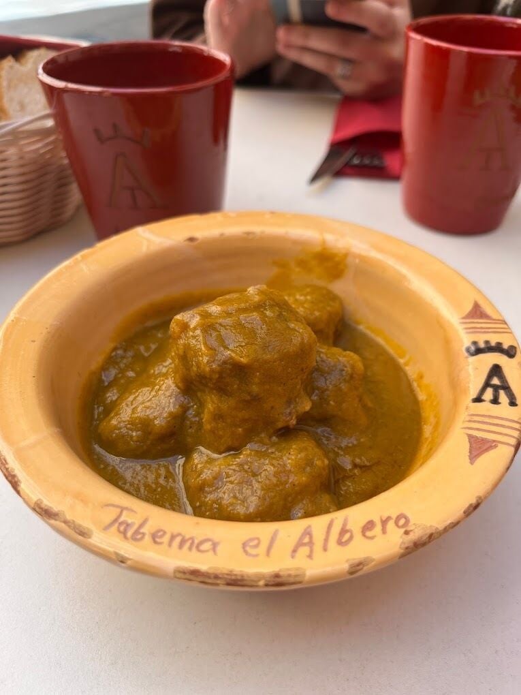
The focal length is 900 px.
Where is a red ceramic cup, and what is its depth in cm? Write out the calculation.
Pixel: (142, 127)
Opposite edges: (99, 43), (186, 213)
Span in pixels = sqrt((186 - 99)^2 + (213 - 43)^2) = 191 px
Real span: about 8.6 cm
Distance from the camera = focal length * real span / span in pixels = 900 * 8.6 / 191 = 40.5 cm
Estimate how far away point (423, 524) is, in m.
0.272
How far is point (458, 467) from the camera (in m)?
0.285
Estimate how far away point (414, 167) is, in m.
0.452
